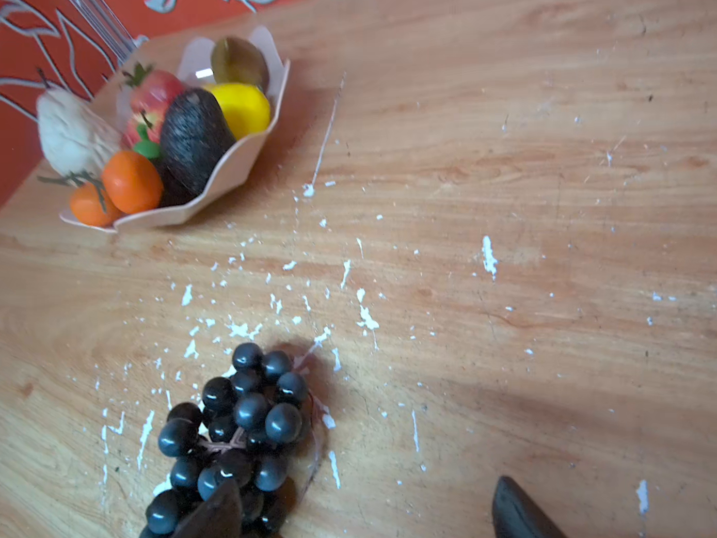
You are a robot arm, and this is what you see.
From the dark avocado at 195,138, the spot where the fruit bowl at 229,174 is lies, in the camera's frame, 1.4 centimeters right, 1.6 centimeters down and 3.1 centimeters forward.
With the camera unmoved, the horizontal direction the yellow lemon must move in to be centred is right.
